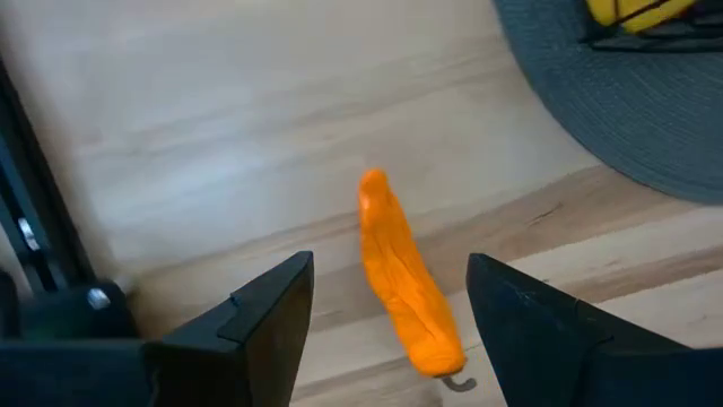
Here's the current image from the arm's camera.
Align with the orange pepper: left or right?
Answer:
right
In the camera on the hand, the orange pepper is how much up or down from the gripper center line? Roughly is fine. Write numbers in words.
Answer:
two inches down
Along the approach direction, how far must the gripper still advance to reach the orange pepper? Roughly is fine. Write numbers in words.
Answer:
three inches
